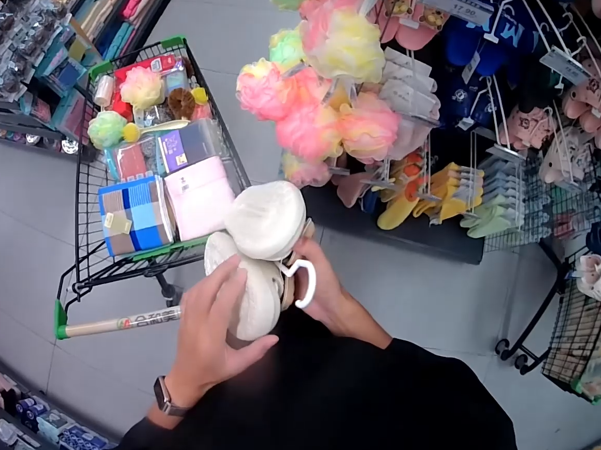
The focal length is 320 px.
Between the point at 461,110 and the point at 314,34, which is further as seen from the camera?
the point at 461,110

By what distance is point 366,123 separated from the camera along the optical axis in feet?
1.860

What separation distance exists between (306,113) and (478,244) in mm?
1516

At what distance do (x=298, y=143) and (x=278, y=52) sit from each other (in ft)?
0.756

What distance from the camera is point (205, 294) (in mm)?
314

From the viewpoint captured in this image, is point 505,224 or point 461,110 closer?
point 461,110

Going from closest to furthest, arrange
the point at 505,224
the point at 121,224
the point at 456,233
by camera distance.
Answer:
the point at 121,224 → the point at 505,224 → the point at 456,233

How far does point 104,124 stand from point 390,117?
2.575 ft

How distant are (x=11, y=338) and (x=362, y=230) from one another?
93.46 inches

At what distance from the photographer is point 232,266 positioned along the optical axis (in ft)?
1.080

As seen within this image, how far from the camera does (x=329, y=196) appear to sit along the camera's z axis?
4.997 feet

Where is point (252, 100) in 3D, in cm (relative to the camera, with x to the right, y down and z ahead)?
(-8.9, -24.4, 58.6)

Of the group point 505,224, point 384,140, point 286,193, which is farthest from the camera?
point 505,224

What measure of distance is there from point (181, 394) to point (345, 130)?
1.728 ft

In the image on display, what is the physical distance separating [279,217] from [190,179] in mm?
611

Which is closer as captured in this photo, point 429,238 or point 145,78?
point 145,78

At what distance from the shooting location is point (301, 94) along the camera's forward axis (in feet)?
2.048

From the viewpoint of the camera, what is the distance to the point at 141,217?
0.774 metres

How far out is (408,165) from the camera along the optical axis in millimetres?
1191

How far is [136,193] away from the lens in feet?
2.539

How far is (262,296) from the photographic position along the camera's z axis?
31.0 cm

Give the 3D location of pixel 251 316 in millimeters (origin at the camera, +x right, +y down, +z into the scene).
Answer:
(-46, 93, 311)

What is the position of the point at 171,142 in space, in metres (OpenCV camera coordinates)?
(-0.363, -0.236, 0.832)
